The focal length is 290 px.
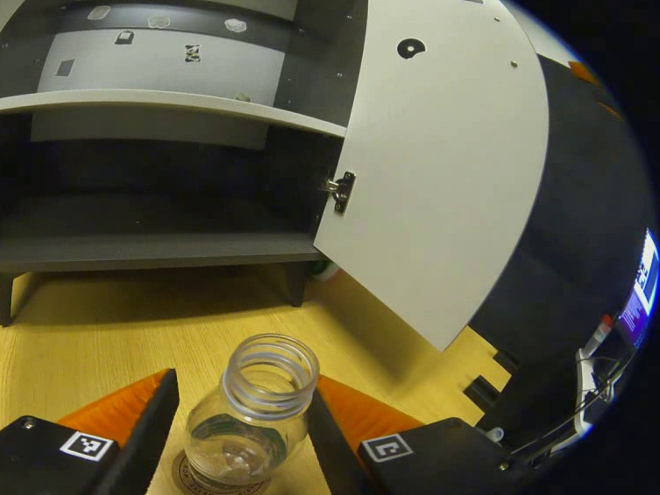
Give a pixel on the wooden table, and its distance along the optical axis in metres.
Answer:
(74, 342), 0.211 metres

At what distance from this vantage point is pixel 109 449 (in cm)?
4.3

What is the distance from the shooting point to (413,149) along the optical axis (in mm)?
274

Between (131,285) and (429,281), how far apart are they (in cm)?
40.8

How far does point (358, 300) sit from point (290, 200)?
0.241 meters

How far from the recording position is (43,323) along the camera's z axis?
0.202m

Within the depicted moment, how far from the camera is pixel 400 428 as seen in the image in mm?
89

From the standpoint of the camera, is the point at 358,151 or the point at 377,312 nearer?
the point at 358,151

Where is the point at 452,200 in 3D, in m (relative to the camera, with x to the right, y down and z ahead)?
(0.120, -0.049, 0.246)

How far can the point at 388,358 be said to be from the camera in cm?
39.8

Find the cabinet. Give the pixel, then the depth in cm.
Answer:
(153,245), 27.1 cm

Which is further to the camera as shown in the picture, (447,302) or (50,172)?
(50,172)

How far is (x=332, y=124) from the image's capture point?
0.320 meters

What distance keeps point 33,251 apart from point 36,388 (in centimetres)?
18.1

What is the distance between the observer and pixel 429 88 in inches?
9.73

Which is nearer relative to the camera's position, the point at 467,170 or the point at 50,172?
the point at 467,170

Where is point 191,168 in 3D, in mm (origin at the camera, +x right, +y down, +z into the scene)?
(-254, -177, 468)

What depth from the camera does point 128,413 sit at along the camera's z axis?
7.1 cm

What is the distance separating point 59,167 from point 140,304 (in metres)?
0.336
